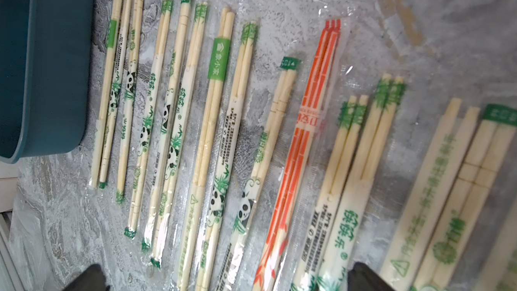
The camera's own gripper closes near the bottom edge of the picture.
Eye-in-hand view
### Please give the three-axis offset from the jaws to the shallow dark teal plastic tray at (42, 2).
left: 18.6 centimetres, up: 8.2 centimetres, forward: 21.4 centimetres

